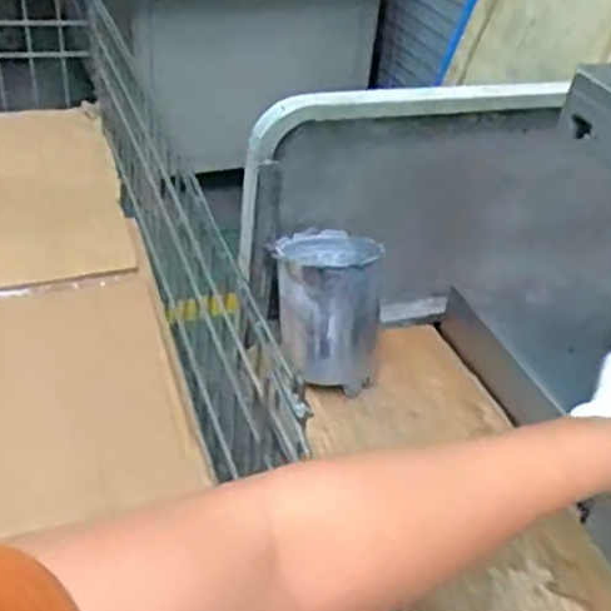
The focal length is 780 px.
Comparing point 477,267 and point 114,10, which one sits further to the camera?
point 114,10

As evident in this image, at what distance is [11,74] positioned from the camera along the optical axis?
1.302m

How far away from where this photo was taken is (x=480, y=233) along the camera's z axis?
2.650ft

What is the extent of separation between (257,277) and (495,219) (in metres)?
0.268

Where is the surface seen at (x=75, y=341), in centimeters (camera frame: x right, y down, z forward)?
(-30.9, 4.8, 105.9)

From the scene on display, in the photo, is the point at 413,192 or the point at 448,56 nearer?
the point at 413,192

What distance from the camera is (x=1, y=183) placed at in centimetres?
123.8

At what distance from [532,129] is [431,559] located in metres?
0.504

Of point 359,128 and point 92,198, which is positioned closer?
point 359,128

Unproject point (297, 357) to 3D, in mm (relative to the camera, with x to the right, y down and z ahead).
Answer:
(-7, 44, 665)

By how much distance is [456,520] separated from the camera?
355mm

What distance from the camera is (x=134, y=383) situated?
110.7 cm

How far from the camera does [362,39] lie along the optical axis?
7.139 ft

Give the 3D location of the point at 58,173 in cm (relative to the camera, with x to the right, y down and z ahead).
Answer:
(-39.9, -21.4, 127.0)

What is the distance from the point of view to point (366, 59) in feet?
7.255

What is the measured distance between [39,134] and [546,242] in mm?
853

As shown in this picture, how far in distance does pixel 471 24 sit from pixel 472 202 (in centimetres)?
128.0

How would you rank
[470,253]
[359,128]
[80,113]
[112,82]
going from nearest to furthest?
1. [359,128]
2. [470,253]
3. [112,82]
4. [80,113]

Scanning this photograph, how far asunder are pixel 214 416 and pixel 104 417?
1.152 feet

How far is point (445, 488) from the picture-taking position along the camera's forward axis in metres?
0.359

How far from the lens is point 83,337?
1056mm

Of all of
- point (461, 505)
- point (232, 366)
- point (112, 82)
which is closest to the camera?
point (461, 505)

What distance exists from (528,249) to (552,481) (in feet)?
1.608
